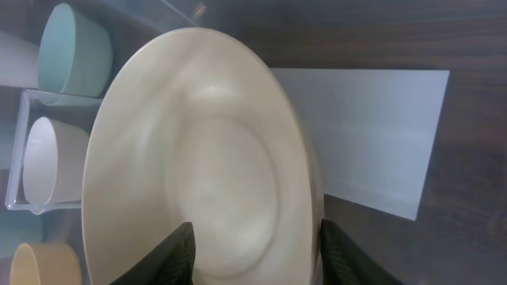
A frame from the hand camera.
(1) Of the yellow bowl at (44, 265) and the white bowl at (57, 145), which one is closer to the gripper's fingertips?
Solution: The white bowl.
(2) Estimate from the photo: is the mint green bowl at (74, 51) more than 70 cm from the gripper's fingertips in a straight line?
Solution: Nope.
